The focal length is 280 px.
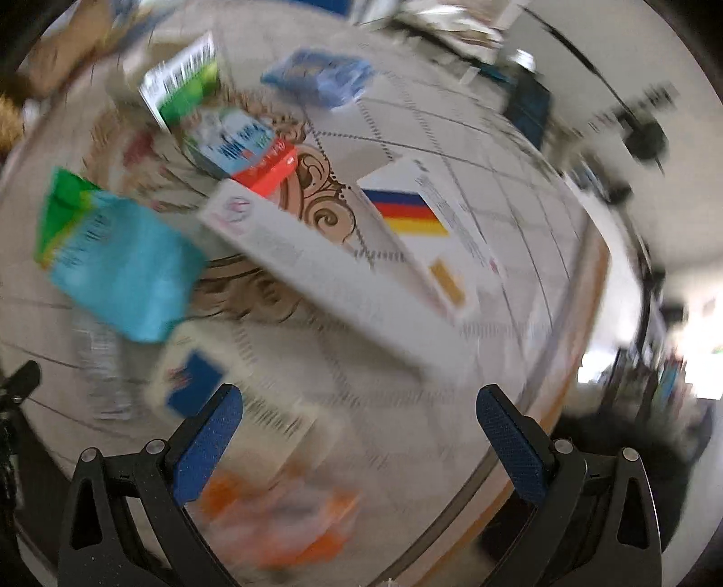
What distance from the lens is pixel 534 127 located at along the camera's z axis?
0.904 m

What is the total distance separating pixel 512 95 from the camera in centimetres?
87.9

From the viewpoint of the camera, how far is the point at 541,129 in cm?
89.6

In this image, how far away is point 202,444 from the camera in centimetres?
7.0

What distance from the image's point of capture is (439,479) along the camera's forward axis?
190 mm

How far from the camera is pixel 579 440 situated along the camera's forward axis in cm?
50.3

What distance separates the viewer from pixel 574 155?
1.100 m

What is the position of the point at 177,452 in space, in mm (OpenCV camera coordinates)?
(-51, 41, 59)

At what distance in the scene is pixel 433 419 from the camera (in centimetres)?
19.3

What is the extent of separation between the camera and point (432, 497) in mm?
187
